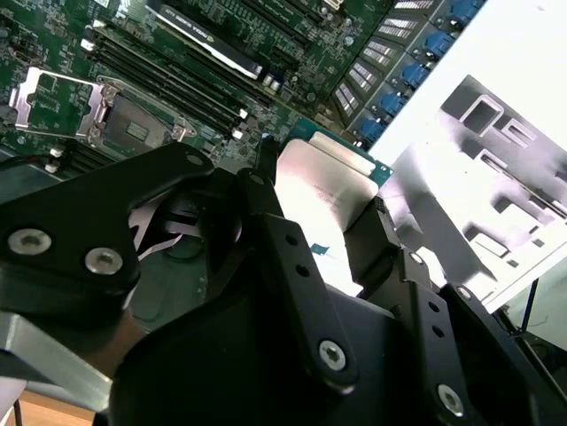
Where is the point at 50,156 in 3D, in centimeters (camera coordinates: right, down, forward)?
(-23.4, -5.5, 34.9)

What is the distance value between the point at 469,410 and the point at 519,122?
1.136 ft

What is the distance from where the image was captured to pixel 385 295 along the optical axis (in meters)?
0.111

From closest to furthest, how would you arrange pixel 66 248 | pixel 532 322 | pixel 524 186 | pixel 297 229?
pixel 66 248 → pixel 297 229 → pixel 524 186 → pixel 532 322

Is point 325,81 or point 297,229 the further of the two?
point 325,81

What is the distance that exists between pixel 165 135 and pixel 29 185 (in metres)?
0.142

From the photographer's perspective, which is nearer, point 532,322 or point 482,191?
point 482,191

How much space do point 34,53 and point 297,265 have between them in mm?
360

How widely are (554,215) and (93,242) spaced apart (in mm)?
489

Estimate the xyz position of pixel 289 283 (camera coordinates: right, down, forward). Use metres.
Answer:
(0.001, 0.015, 0.075)

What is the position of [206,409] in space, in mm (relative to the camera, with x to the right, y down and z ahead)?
(-12, 31, 55)

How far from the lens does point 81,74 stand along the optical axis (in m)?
0.322

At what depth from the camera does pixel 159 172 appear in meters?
0.097

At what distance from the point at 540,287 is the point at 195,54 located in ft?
5.083

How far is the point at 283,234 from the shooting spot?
0.294ft

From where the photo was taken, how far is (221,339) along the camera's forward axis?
6.6 cm

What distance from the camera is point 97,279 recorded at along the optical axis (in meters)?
0.063

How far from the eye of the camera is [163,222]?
0.343 ft

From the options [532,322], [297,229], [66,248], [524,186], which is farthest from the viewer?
[532,322]

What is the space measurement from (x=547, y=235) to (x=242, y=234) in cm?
48.0

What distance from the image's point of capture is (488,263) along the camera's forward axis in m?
0.445

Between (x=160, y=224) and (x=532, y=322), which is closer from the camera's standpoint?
(x=160, y=224)

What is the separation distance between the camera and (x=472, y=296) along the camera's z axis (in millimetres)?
114
